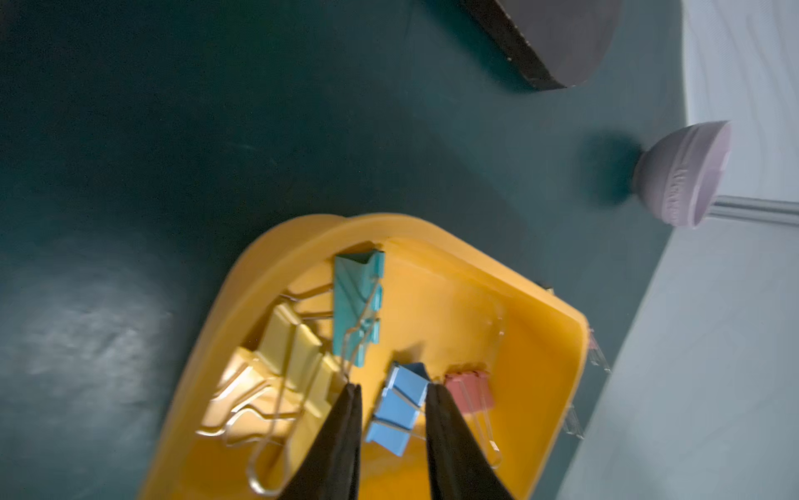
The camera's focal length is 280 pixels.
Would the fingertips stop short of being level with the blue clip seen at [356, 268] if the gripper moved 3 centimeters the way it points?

yes

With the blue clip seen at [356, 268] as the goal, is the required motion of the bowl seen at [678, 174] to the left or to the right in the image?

left

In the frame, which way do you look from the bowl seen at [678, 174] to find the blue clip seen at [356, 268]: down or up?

down

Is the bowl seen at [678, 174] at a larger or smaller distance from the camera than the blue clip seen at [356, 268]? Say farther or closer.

farther

